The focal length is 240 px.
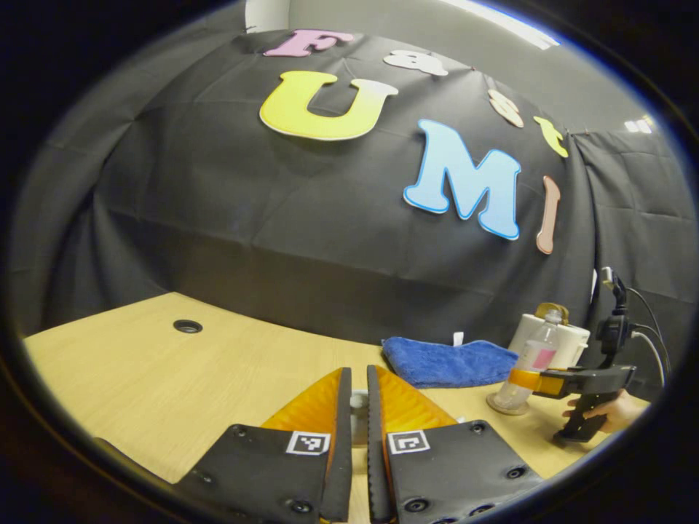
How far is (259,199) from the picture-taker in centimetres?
48.1

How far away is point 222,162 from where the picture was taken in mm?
459

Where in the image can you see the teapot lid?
[358,401]

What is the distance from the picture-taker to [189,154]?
445mm

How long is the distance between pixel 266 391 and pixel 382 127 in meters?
0.68

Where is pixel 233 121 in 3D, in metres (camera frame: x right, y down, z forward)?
(-0.310, -0.424, 0.454)

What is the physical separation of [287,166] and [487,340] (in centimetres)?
75.8

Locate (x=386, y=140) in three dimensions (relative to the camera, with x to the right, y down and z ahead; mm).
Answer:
(94, -358, 518)

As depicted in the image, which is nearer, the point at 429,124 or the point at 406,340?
the point at 406,340

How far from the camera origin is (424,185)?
526 millimetres

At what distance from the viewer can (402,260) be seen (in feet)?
1.71

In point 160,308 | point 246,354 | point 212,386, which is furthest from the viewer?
point 160,308

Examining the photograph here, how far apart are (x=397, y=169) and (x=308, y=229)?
0.900 ft

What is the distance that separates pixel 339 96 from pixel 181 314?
0.74 metres

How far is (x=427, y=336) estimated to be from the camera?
54.4 centimetres

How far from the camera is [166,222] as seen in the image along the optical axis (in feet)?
1.48

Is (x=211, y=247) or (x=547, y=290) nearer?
(x=211, y=247)

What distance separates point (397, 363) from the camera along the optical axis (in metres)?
0.38
